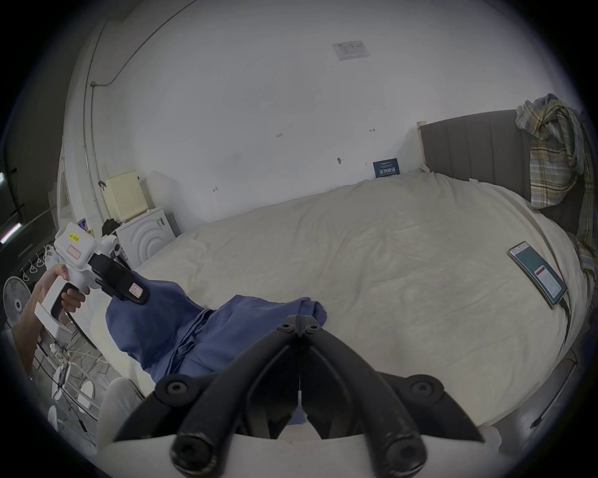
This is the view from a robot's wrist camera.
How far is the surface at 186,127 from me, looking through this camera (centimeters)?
108.8 centimeters
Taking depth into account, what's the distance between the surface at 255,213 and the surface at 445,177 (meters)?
1.077 meters
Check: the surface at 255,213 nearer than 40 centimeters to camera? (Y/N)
N
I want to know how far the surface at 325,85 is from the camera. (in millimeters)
854 millimeters
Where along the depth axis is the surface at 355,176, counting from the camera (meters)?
1.096 meters
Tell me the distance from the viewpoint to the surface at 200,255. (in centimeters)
66.2 centimeters
